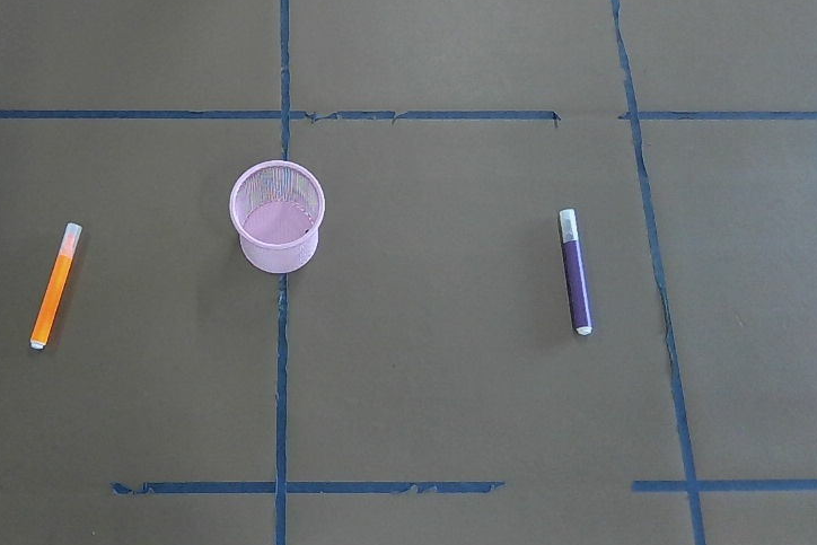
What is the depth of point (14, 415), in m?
0.78
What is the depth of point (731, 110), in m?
0.90
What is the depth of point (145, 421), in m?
0.78
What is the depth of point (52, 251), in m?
0.84
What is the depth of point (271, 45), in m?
0.93
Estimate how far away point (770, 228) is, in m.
0.85
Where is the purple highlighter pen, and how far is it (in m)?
(577, 283), 0.824 m
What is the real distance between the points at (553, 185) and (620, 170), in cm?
7.9
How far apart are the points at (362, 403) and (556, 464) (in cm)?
19.5
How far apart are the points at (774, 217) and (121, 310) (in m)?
0.71
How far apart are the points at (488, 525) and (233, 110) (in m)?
0.51
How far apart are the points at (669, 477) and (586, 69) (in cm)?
45.5
